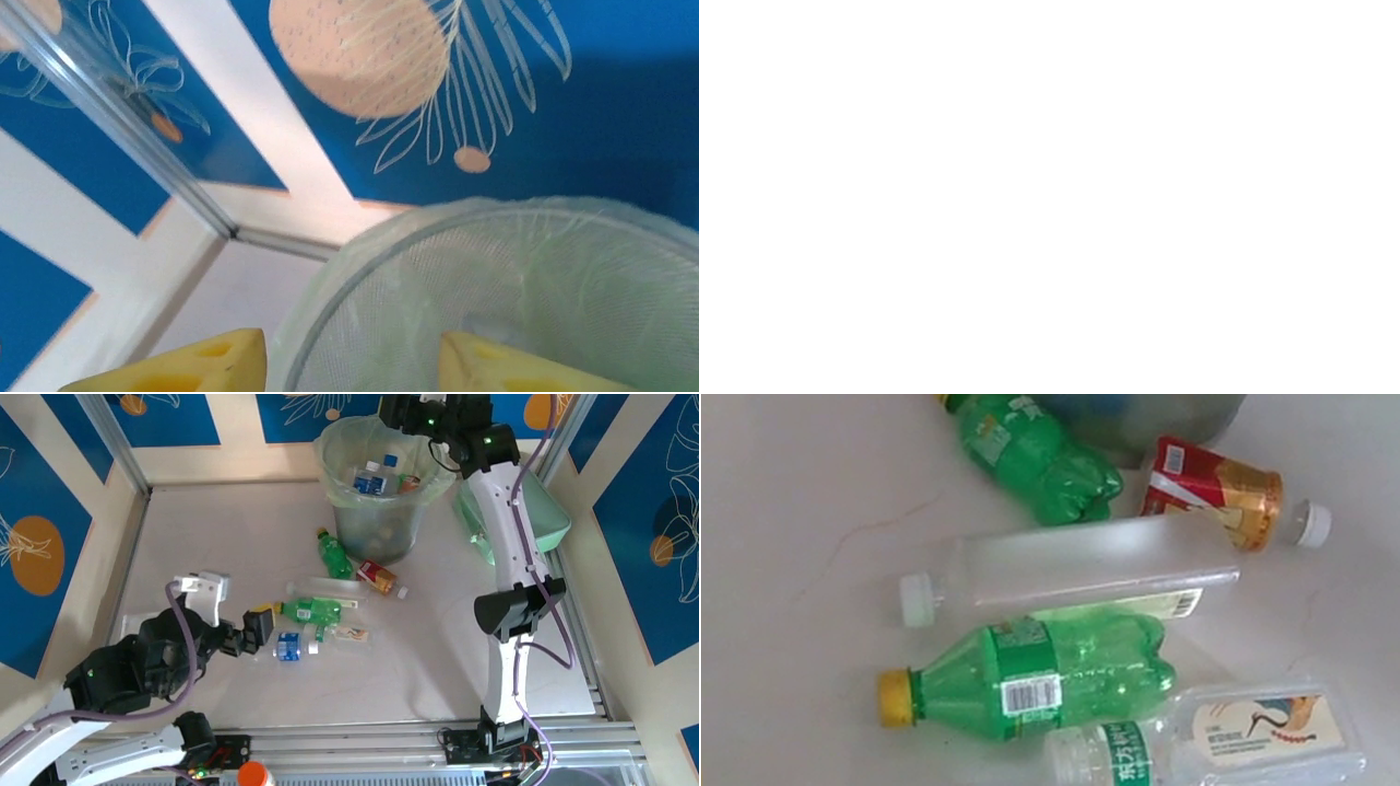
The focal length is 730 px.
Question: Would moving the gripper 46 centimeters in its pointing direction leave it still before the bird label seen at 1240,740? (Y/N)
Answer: N

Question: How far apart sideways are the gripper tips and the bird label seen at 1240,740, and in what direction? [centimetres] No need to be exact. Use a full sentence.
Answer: Lining my fingers up with the bird label seen at 1240,740 takes a sideways move of 10 centimeters to the right.

